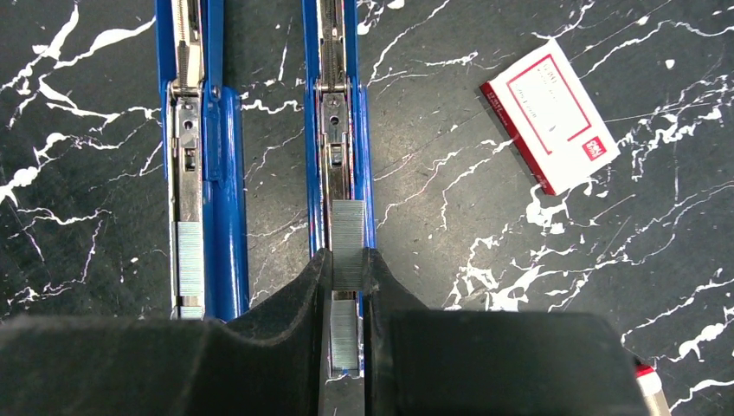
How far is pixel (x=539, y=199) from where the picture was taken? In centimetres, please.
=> Depth: 20.2 centimeters.
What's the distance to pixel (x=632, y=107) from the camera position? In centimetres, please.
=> It's 19.7 centimeters away.
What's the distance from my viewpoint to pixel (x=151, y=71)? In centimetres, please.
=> I'd estimate 19.2 centimeters.
